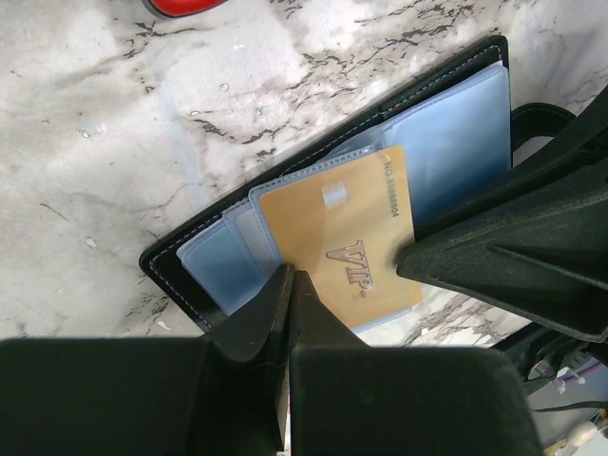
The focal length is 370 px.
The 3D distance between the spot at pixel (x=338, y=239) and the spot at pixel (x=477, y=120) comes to 75 mm.
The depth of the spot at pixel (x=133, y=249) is 126 mm.
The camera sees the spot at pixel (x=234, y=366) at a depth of 42 mm.
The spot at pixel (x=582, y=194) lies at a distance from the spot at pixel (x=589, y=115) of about 42 mm.
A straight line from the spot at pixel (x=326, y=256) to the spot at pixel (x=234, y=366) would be 111 mm long.
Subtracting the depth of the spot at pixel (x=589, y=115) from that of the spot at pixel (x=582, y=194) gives -20 mm.
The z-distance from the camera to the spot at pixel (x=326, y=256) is 151 mm.
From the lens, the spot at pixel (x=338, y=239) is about 149 mm away.
